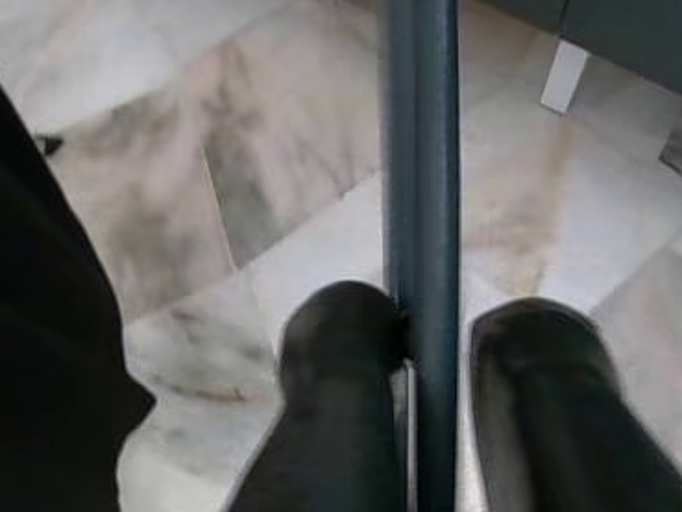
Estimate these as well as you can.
**5 cm: is the spot at (433, 226) farther than that from the camera?
Options: No | Yes**
Yes

**Is it the spot at (106, 213) or the spot at (435, 407) that's farther from the camera?
Options: the spot at (106, 213) | the spot at (435, 407)**
the spot at (106, 213)

**Work out how far the spot at (174, 501) is from the camera's viewpoint.
Options: 40.2 cm | 79.1 cm**
79.1 cm

**I'd like the distance from the camera to the spot at (248, 37).
Options: 72.8 cm | 108.9 cm**
108.9 cm

**is the spot at (231, 19) further away than 72 cm from cam
Options: No | Yes**
Yes

